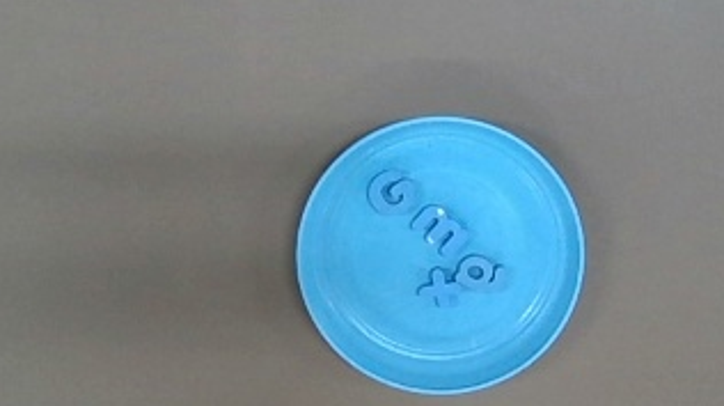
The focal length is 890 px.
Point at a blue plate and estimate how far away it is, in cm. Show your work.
Location: (441, 248)
Endpoints: (298, 255), (583, 255)
Span in the image = 583 - 298 = 285 px
Actual span ~ 19.6 cm
Depth = focal length * actual span / span in the image = 890 * 19.6 / 285 = 61.2 cm
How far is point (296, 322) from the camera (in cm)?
64.5
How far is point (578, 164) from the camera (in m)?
0.62
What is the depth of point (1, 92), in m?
0.62
